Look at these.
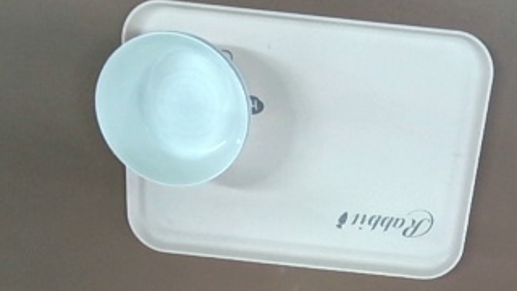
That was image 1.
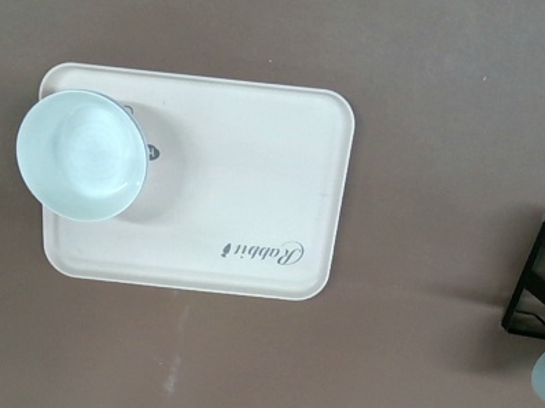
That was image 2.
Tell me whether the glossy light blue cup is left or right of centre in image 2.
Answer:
Left
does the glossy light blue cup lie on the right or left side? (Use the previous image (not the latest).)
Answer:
Left
